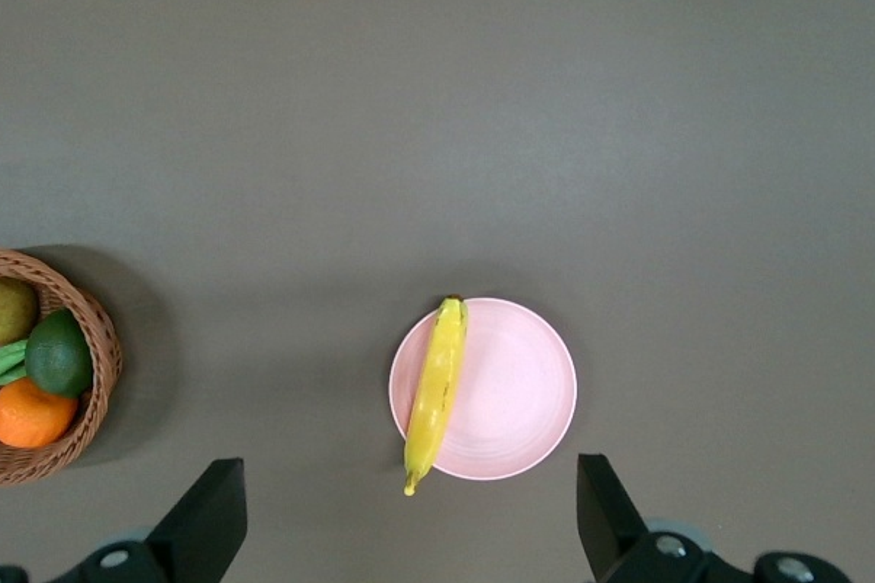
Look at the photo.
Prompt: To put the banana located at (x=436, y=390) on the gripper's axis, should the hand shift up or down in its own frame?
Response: down

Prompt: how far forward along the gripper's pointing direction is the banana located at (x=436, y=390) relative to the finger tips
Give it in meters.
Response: 0.393m

